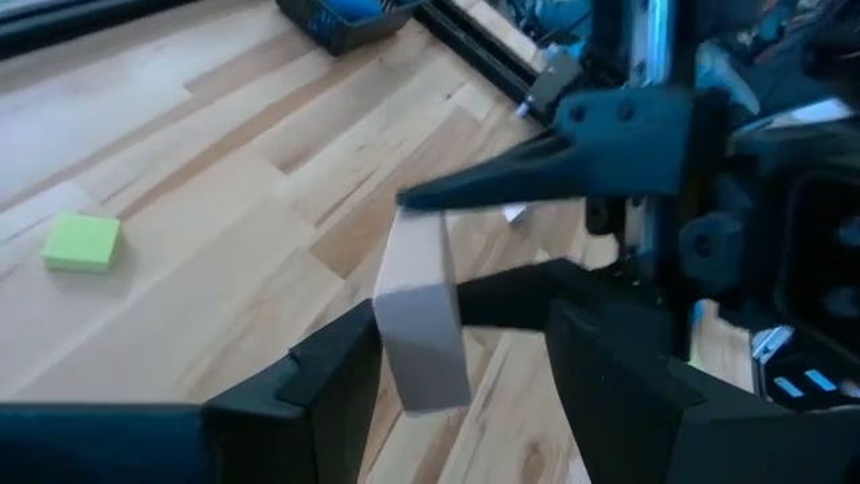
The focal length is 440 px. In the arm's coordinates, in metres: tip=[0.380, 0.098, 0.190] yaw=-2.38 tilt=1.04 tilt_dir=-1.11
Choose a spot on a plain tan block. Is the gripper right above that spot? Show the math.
Plain tan block: pixel (413, 295)
Spot straight below the gripper: (297, 457)
Gap right in the picture ≈ -0.021 m (as if seen from straight overhead; perspective puts the point's pixel right of the landing spot)
Gap up in the picture ≈ -0.002 m
Picture right, in the arm's axes = (cos(yaw), sin(yaw)) = (cos(-2.38), sin(-2.38)) = (-0.724, -0.690)
Picture up, in the arm's axes = (-sin(yaw), cos(yaw)) = (0.690, -0.724)
Move = gap right × picture right + gap up × picture up = -0.021 × (-0.724, -0.690) + (-0.002) × (0.690, -0.724) = (0.014, 0.016) m
New position = tip + move = (0.380, 0.098) + (0.014, 0.016) = (0.394, 0.114) m
Length of the move = √(0.014² + 0.016²) = 0.021 m
Lined up (within 0.02 m)? 0.021 ≥ 0.02, so no
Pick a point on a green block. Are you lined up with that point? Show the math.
Green block: pixel (78, 249)
Spot straight below the gripper: (297, 457)
Gap right in the picture ≈ -0.147 m
Gap up in the picture ≈ 0.096 m
Picture right, in the arm's axes = (cos(yaw), sin(yaw)) = (cos(-2.38), sin(-2.38)) = (-0.724, -0.690)
Picture up, in the arm's axes = (-sin(yaw), cos(yaw)) = (0.690, -0.724)
Move = gap right × picture right + gap up × picture up = -0.147 × (-0.724, -0.690) + 0.096 × (0.690, -0.724) = (0.173, 0.032) m
New position = tip + move = (0.380, 0.098) + (0.173, 0.032) = (0.553, 0.130) m
Length of the move = √(0.173² + 0.032²) = 0.176 m
Lined up (within 0.02 m)? 0.176 ≥ 0.02, so no
